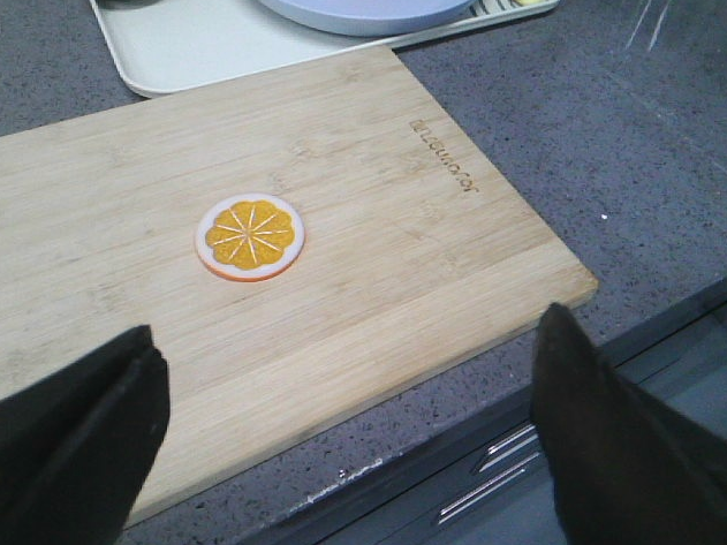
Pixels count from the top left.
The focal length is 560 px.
Question: What distance separates the spot at 554,174 from the camera? In metres, please. Answer in a sentence.
Answer: The photo places the spot at 554,174 at a depth of 0.368m.

Question: Which has the larger depth value, the spot at 88,20 or the spot at 53,126? Answer in a sentence.
Answer: Between the spot at 88,20 and the spot at 53,126, the more distant from the lens is the spot at 88,20.

Question: I want to know how far the spot at 445,105 is from the camera. In metres, please. Tell me briefly.
Answer: The scene depth at the spot at 445,105 is 0.402m.

Question: Please compute the straight-line distance between the spot at 445,105 and the spot at 53,126. In metres, please. Answer in a sentence.
Answer: The actual distance between the spot at 445,105 and the spot at 53,126 is close to 0.255m.

Question: What is the depth value of the spot at 658,441? In metres, please. Answer in a sentence.
Answer: Along the camera's viewing axis, the spot at 658,441 is 0.074m out.

Question: The spot at 539,135 is further than the spot at 595,522 by how much? In metres, please. Answer in a sentence.
Answer: The range offset of the spot at 539,135 beyond the spot at 595,522 is 0.303m.

